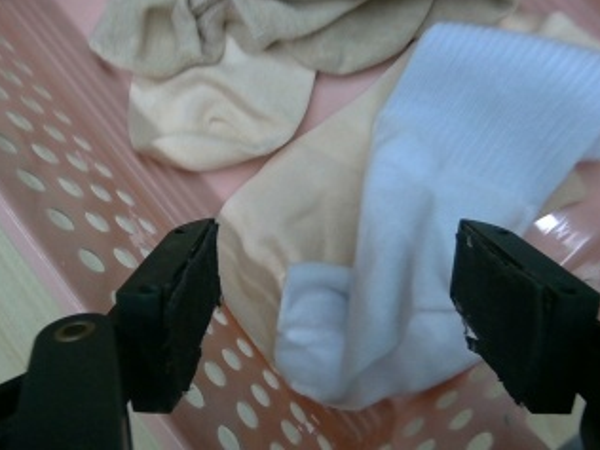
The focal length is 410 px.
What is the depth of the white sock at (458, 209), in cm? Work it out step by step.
Physical span ≈ 14.2 cm
Endpoints: (346, 407), (554, 42)
Apparent span = √((554 − 346)² + (407 − 42)²) = 420 px
Distance = focal length × physical span / apparent span = 410 × 14.2 / 420 = 13.9 cm
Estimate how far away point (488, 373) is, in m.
0.139
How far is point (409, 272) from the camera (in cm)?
13.8
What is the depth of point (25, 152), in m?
0.125
